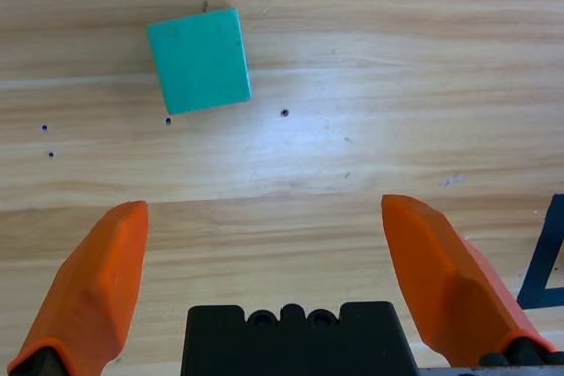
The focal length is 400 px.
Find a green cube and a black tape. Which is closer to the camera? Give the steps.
Green cube: at (199, 59), depth ~ 17.5 cm
Black tape: at (544, 259), depth ~ 29.3 cm
Compare the depths: 17.5 < 29.3
Closer: green cube
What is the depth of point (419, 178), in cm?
25.6
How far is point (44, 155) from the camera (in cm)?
23.0
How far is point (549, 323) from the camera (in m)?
0.32
